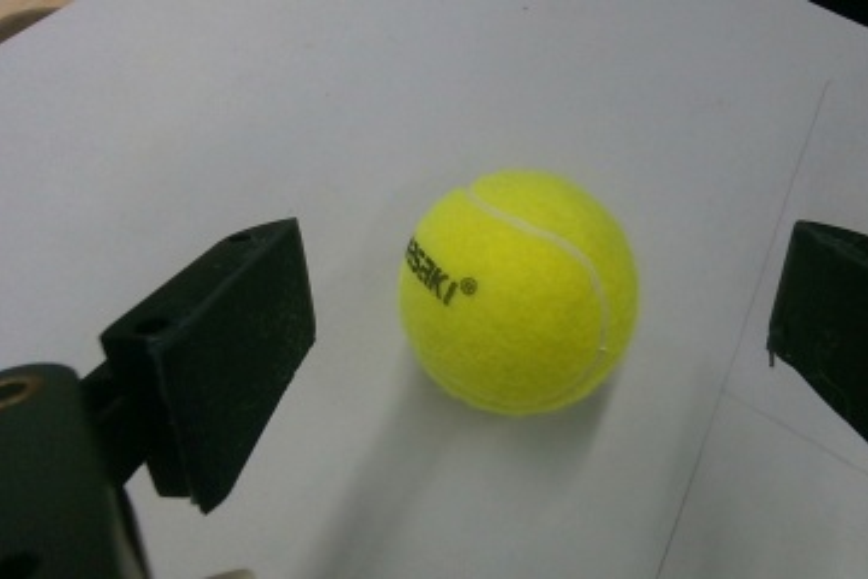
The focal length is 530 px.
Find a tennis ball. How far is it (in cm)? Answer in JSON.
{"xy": [517, 293], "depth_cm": 11.7}
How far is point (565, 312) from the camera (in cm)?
11.9
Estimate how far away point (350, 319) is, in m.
0.172
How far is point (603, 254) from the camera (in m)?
0.127
